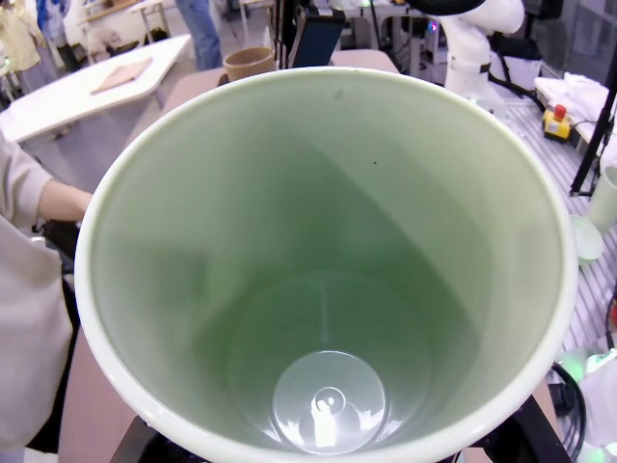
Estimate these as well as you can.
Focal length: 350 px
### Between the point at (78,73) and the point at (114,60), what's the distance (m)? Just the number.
0.20

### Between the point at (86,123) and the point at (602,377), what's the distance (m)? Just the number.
3.90

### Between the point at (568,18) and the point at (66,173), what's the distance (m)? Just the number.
5.03

